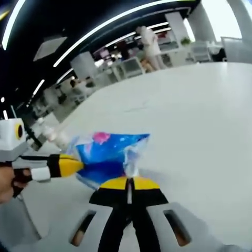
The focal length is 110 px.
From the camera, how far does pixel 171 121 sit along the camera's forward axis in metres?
0.30

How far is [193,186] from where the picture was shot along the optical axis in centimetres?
14.4

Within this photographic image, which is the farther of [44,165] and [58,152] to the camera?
[58,152]

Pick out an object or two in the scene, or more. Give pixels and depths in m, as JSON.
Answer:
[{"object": "white table", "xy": [206, 121], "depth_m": 0.236}, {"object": "blue packet", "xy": [107, 158], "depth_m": 0.162}]

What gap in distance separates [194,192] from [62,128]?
800 mm

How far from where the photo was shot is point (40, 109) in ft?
13.99

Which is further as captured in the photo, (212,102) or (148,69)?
(148,69)

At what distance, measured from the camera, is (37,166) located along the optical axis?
11.9 cm

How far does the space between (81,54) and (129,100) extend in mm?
5845

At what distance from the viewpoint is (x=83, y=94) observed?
3026 millimetres

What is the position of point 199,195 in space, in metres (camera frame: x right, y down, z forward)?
(0.120, 0.114, 0.125)

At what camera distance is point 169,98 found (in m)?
0.40

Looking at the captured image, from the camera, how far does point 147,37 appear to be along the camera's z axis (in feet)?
5.66

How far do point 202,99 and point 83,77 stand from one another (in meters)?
5.93

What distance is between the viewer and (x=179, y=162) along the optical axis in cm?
19.4

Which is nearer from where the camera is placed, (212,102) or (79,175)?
(79,175)

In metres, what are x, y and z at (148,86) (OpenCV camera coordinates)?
(0.130, -0.227, 0.597)

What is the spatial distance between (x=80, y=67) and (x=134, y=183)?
20.153ft
